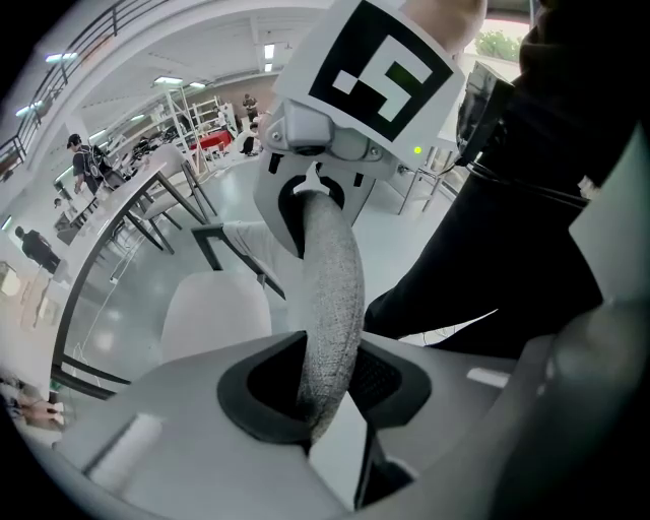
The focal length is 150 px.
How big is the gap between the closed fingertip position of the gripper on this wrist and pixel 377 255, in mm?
992

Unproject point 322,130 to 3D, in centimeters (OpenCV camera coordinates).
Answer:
(0.1, -6.9, 6.9)

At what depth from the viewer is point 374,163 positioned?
0.319 feet

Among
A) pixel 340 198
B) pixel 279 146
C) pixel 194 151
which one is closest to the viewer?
pixel 279 146

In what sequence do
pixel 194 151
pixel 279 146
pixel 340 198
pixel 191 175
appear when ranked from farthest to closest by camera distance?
pixel 194 151, pixel 191 175, pixel 340 198, pixel 279 146

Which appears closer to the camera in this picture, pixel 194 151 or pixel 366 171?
pixel 366 171

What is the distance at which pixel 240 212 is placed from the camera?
1327 mm

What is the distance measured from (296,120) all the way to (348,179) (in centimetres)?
6.2

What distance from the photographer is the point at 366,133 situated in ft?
0.22

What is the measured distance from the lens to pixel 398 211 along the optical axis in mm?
1299

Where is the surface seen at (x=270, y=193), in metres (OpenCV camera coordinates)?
(-0.038, -0.049, 0.110)

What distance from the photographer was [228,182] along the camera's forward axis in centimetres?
168.1

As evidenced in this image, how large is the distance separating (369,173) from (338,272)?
0.08 meters

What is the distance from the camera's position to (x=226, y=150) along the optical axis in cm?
247.3

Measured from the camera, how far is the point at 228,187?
1.60 m

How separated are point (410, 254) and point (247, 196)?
1.63 m

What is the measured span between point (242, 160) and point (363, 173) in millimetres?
2880

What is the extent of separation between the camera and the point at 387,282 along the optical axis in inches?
35.67

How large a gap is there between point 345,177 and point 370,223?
3.817 feet

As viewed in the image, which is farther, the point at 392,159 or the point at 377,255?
the point at 377,255

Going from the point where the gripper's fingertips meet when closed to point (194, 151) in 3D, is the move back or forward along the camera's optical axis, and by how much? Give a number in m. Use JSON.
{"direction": "forward", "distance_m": 1.801}

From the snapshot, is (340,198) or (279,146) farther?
(340,198)

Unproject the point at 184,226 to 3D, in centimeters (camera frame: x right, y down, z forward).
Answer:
(-133.3, -29.4, 119.9)

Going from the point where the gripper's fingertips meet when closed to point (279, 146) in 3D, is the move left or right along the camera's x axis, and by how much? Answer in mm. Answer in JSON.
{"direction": "left", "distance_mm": 33}

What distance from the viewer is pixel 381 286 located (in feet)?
2.93

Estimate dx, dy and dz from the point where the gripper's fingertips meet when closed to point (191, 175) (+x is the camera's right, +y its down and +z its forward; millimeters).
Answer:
(-933, -641, 719)

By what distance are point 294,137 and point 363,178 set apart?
6.4 cm
